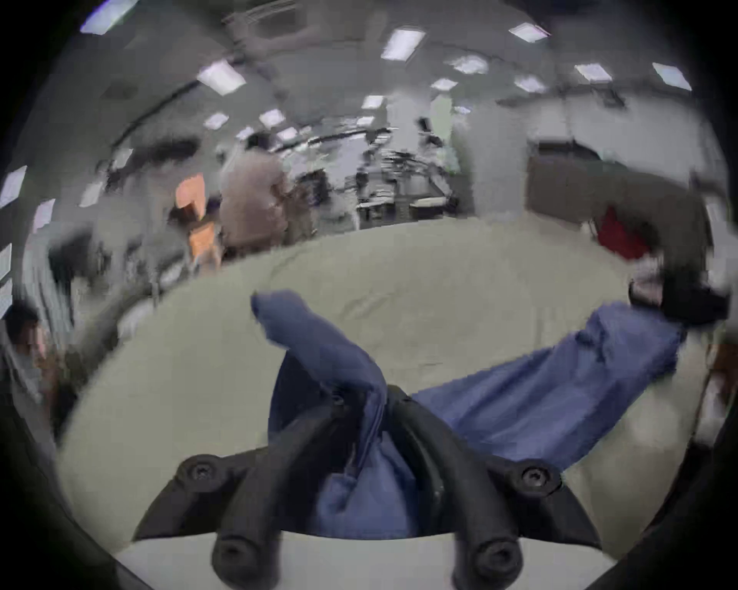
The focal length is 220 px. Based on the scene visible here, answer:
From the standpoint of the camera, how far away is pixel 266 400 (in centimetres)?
24.7

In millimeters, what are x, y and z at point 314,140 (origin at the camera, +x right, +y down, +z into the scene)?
(-1862, -5287, 6116)

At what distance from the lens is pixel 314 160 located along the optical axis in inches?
253.88

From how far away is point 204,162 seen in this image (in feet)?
14.630

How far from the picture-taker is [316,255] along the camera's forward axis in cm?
74.8

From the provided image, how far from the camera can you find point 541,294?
339mm

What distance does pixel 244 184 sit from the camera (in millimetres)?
1065

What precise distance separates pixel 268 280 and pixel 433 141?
281.3 cm

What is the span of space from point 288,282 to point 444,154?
3.313 meters

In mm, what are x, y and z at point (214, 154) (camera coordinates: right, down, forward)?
(-4507, -4099, 4441)

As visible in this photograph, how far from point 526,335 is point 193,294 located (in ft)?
3.349

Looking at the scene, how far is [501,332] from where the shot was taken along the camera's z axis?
0.283m

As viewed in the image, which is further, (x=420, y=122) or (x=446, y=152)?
(x=446, y=152)

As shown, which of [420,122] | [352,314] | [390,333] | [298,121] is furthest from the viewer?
[298,121]

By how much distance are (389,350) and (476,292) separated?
213mm

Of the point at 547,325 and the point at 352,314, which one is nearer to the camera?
the point at 547,325

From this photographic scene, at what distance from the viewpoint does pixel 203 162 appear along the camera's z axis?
14.596ft

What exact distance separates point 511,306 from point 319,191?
7.391 metres

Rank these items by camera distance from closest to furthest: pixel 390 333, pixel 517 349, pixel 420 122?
pixel 517 349 < pixel 390 333 < pixel 420 122

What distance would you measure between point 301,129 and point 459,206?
6581 millimetres

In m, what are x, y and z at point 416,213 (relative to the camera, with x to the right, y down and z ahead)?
(0.642, -1.126, 2.832)

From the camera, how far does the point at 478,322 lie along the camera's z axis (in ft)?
1.034

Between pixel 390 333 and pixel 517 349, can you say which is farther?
pixel 390 333
